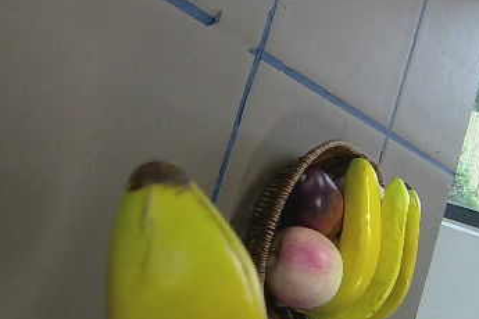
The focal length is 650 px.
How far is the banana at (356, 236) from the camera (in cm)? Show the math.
Physical size ≈ 16.2 cm
Opposite edges: (331, 314), (376, 174)
Size in pixels = √((376 − 331)² + (314 − 174)²) = 147 px
Distance = focal length × physical size / size in pixels = 650 × 16.2 / 147 = 71.6 cm
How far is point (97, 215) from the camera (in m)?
0.510
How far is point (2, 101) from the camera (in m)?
0.422
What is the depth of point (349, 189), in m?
0.729
